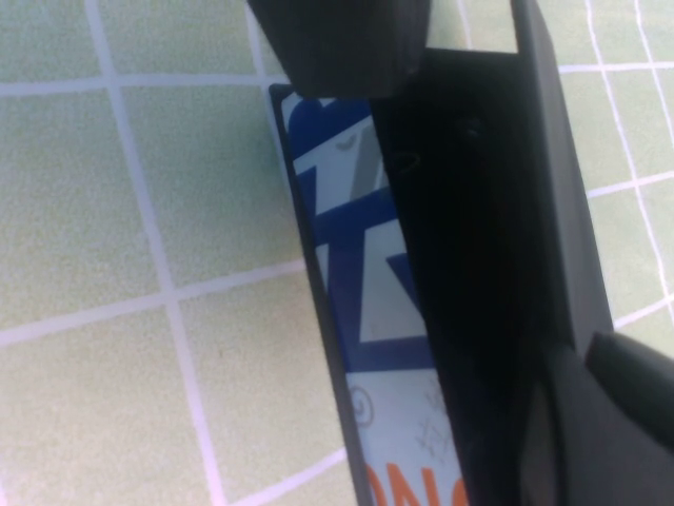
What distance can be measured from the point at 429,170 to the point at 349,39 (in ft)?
0.12

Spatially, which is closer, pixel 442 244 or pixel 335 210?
pixel 442 244

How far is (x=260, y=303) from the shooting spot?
0.487ft

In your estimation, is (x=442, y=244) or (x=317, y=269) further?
(x=317, y=269)

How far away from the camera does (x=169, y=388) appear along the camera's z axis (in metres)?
0.13

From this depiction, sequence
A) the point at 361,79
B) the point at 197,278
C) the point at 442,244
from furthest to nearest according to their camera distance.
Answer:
1. the point at 197,278
2. the point at 442,244
3. the point at 361,79

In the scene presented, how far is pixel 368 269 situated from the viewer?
0.14 m

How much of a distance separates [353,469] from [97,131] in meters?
0.10

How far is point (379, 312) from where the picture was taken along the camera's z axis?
0.437 feet

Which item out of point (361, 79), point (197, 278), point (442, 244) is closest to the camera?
point (361, 79)

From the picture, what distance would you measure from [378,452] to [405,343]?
2.9 cm

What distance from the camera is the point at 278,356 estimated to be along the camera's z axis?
0.489 ft

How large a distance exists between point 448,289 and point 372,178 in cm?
2.8

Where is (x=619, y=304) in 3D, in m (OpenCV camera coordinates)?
(0.104, 0.016, 0.228)

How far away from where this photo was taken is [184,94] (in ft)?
0.48

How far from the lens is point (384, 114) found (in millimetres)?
123

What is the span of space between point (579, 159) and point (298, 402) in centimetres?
14.3

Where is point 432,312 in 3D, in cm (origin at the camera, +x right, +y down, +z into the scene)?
(2.0, 1.0, 12.0)

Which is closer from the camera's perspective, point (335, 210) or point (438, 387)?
point (438, 387)

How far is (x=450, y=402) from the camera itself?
0.389 ft

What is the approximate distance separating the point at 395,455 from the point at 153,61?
10.1 cm

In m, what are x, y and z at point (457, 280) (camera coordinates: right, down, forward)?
(0.024, 0.004, 0.118)

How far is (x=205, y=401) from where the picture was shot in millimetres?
138
